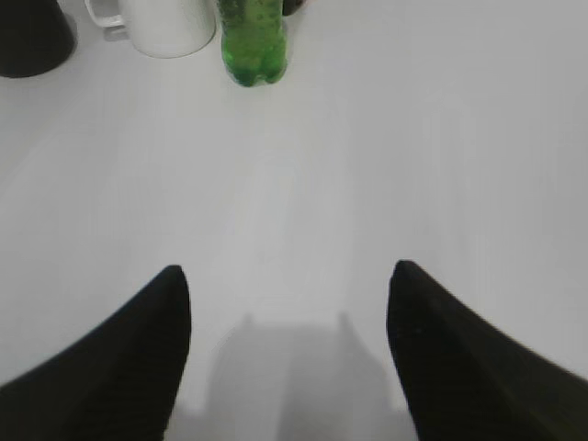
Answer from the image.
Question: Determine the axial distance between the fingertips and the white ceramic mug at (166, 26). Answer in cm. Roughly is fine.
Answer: Looks like 34 cm.

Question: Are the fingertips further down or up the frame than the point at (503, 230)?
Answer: In the frame, the fingertips appear further down.

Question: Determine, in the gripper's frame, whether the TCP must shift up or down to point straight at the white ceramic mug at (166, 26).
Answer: It's up.

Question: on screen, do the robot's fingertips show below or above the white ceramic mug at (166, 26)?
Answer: The robot's fingertips appear below the white ceramic mug at (166, 26) in the 2D image.

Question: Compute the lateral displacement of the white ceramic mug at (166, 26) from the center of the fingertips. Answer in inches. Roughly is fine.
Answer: 4 in to the left, more or less.

